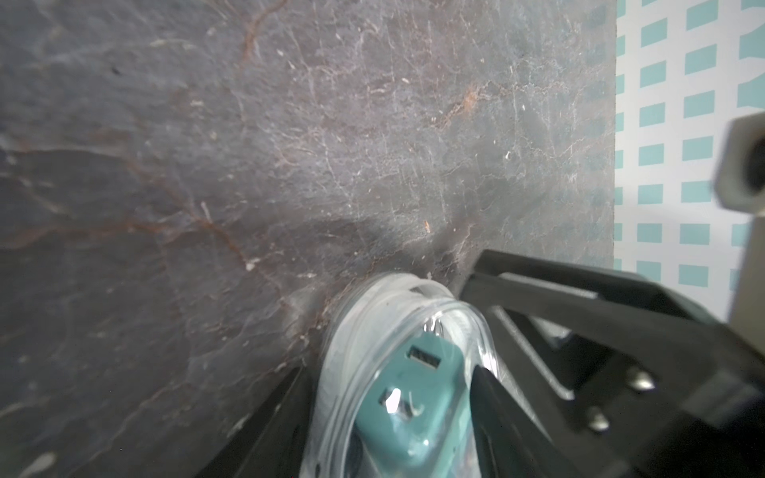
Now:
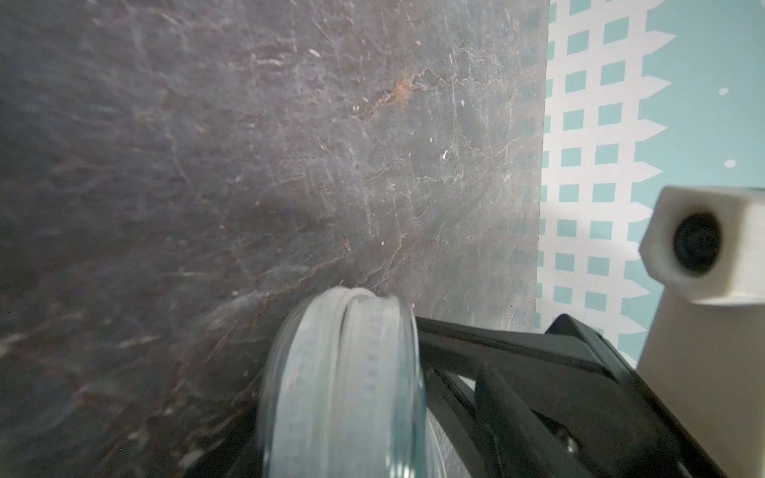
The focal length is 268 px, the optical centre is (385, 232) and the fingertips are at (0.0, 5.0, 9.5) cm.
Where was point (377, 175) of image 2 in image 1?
[450, 172]
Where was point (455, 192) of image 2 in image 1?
[518, 190]
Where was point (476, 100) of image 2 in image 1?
[537, 103]
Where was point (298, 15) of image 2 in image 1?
[395, 55]
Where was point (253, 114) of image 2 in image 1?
[368, 128]
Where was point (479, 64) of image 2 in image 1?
[539, 70]
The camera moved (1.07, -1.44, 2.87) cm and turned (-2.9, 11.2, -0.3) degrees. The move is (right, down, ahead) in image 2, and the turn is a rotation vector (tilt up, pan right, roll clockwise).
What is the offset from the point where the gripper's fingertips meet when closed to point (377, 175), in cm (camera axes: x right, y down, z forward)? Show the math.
Same point in image 1: (450, 172)
Lens distortion: small
With the camera's turn undone = (450, 172) rotated by (2.9, -11.2, 0.3) degrees = (397, 160)
Parallax in x = 397 - 377 = 20 px
Pixels from centre = 397 - 385 = 12 px
Depth = (focal length × move right - pixels from centre × move ahead) / parallax = (268 × 1.07 - 12 × 2.87) / 20 = (286.76 - 34.44) / 20 = 252.32 / 20 = 12.6 cm
Right of the camera ≈ -0.4 cm
Down from the camera ≈ -2.5 cm
From the fingertips = (right, down, depth) - fingertips = (-0.4, -2.5, 12.6) - (0.0, 5.0, 9.5) = (-0.4, -7.5, 3.1) cm
Between the fingers? no
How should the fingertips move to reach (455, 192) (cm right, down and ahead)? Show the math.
Same point in image 1: (518, 190)
Lens distortion: small
With the camera's turn undone = (518, 190) rotated by (2.9, -11.2, 0.3) degrees = (459, 180)
Parallax in y = 180 - 192 = -12 px
Pixels from centre = 180 - 232 = -52 px
Depth = (focal length × move down - pixels from centre × move ahead) / parallax = (268 × (-1.44) - (-52) × 2.87) / (-12) = (-385.92 - (-149.24)) / (-12) = -236.68 / (-12) = 19.7 cm
Right of the camera ≈ 5.2 cm
Down from the camera ≈ -2.7 cm
From the fingertips = (right, down, depth) - fingertips = (5.2, -2.7, 19.7) - (0.0, 5.0, 9.5) = (5.2, -7.7, 10.2) cm
Between the fingers? no
